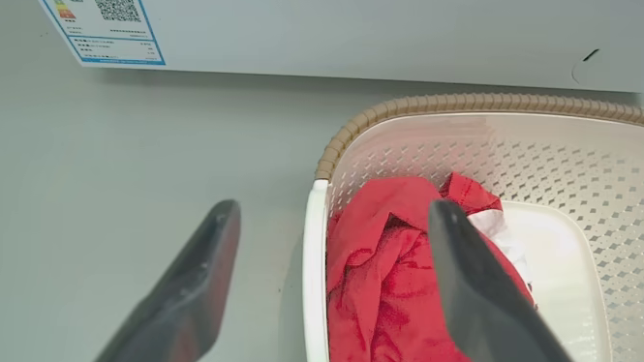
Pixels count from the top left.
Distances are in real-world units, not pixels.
Euclidean the spot at pixel (628,227)–the spot at pixel (392,115): 23.4 centimeters
the spot at pixel (162,5) depth estimate: 35.0 centimeters
distance camera to the spot at pixel (51,264): 38.0 centimeters
camera depth of the spot at pixel (392,115): 30.0 centimeters
measured depth of the spot at pixel (628,227): 37.7 centimeters
depth to the spot at pixel (164,210): 41.1 centimeters
camera range to the spot at pixel (248,349): 37.4 centimeters
camera-to-spot at pixel (568,130) distance: 33.2 centimeters
